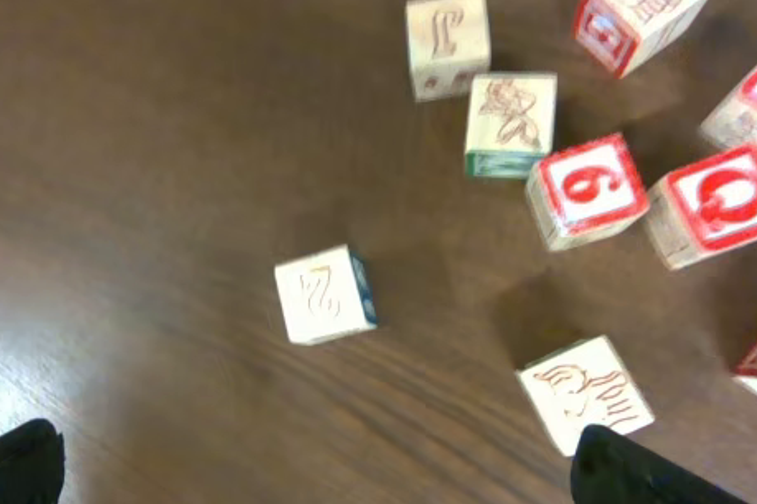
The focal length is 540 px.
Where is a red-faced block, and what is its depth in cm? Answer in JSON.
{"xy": [721, 200], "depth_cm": 17.8}
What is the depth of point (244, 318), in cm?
24.8
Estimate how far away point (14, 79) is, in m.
0.314
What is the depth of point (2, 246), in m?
0.293
